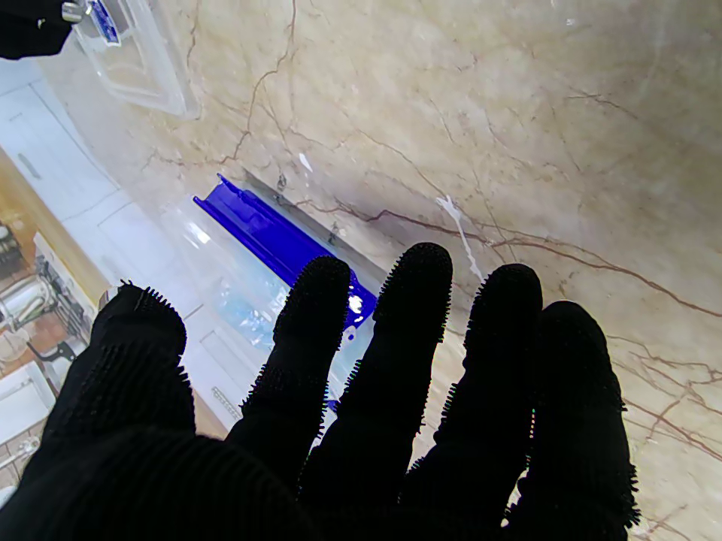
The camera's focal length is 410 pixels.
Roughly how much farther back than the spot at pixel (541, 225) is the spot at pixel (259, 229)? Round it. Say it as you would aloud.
Four inches.
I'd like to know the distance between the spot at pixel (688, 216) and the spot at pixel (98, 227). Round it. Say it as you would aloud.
Thirty-four inches.
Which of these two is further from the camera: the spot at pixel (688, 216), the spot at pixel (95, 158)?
The spot at pixel (95, 158).
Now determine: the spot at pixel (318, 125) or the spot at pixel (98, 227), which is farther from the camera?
The spot at pixel (98, 227).
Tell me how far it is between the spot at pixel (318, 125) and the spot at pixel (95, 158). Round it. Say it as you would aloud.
Thirty-two inches.
